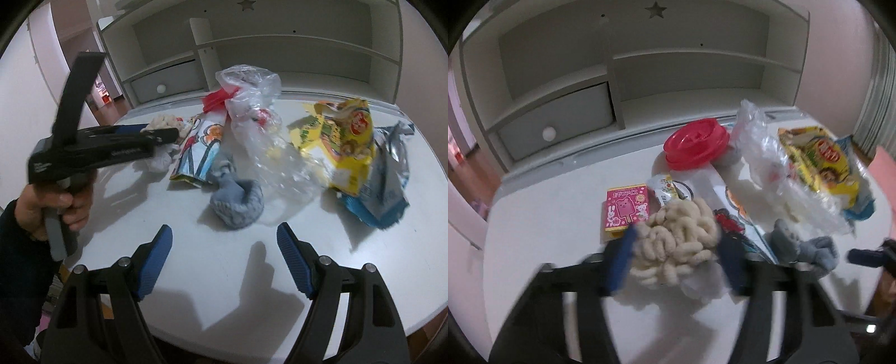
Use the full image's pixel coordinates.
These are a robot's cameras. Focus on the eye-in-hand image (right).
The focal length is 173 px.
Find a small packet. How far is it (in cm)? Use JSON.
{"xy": [665, 188], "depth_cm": 17.0}
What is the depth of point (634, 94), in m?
0.37
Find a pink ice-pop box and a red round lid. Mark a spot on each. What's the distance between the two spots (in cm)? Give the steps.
Pink ice-pop box: at (627, 210), depth ≈ 15.2 cm
Red round lid: at (696, 144), depth ≈ 17.4 cm
Offset across the image ≈ 9.2 cm
Depth offset = 17.4 - 15.2 = 2.2 cm
Straight-line distance = √(offset across the image² + depth offset²) = √(9.2² + 2.2²) = 9.5 cm
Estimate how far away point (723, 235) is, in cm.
9.4
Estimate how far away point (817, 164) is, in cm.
18.9
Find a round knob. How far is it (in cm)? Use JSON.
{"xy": [549, 133], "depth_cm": 22.4}
